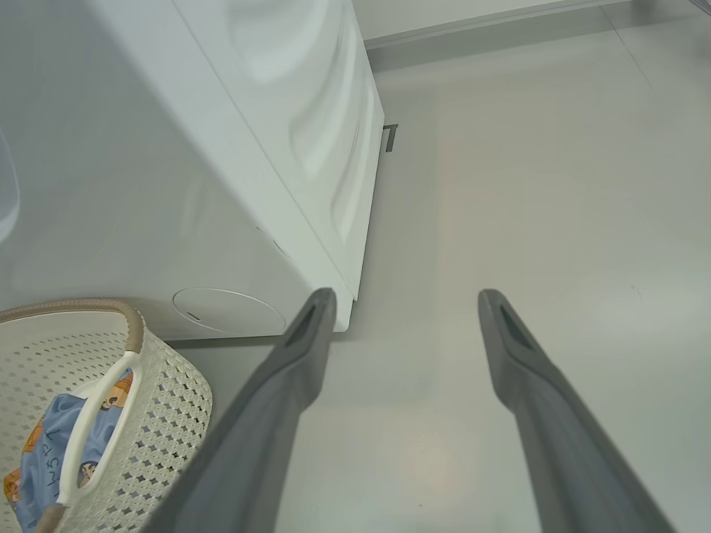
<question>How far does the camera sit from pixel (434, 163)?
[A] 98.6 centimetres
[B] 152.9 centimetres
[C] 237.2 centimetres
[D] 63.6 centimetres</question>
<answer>D</answer>
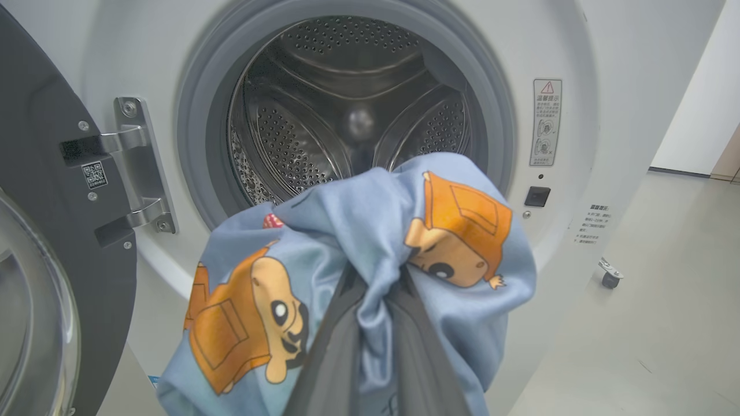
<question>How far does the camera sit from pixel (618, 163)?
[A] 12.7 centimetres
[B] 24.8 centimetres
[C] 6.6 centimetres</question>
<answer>B</answer>
